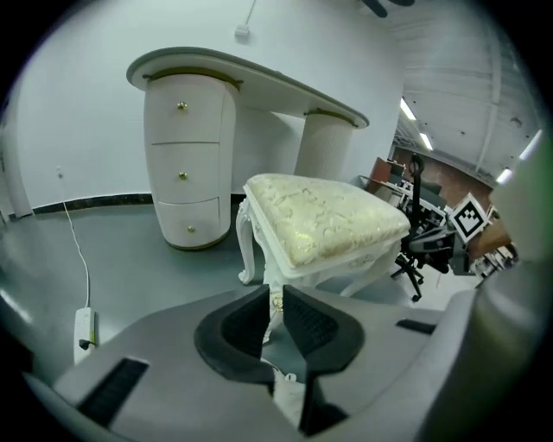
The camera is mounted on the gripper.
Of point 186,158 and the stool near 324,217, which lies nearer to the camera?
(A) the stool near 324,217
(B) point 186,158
A
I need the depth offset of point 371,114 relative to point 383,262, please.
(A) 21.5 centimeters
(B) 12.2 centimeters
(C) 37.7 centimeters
C
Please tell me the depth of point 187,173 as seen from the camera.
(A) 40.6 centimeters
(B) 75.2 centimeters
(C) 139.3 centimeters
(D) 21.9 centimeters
A
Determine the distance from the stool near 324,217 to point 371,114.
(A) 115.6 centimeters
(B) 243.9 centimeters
A
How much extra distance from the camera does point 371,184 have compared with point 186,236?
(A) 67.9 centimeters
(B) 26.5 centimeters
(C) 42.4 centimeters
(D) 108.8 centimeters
A
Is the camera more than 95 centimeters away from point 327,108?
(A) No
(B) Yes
A
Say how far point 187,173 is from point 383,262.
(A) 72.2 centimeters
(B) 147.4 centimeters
A
